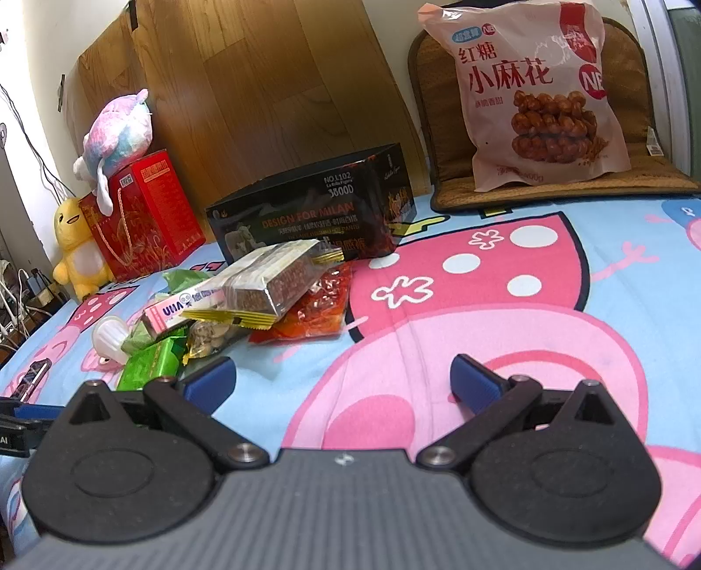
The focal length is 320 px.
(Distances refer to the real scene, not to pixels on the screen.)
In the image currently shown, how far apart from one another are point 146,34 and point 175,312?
0.514 m

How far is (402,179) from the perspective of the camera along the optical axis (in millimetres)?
307

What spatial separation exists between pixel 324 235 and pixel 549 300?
186mm

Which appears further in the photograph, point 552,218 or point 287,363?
point 552,218

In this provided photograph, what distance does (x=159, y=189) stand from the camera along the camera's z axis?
0.450 meters

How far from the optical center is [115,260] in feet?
1.647

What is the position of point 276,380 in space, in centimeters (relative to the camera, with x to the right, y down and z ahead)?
(-3.6, 5.4, 17.5)

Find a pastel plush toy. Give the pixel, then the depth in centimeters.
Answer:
(118, 127), 37.2 centimeters

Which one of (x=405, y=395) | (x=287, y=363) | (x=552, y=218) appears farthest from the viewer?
(x=552, y=218)

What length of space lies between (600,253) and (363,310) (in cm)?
16.7

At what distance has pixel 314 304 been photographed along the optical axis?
21.7 centimetres

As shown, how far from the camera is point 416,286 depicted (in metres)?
0.211

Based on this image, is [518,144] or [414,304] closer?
[414,304]

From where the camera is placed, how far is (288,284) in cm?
21.3

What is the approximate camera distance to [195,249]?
0.518 meters

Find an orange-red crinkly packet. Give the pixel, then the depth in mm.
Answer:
(319,307), 213 mm

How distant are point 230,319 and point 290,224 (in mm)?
119

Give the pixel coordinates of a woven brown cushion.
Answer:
(635, 175)

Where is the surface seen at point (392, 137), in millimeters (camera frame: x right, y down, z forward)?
(66, -189, 393)

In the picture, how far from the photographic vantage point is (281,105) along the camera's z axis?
39.2 centimetres
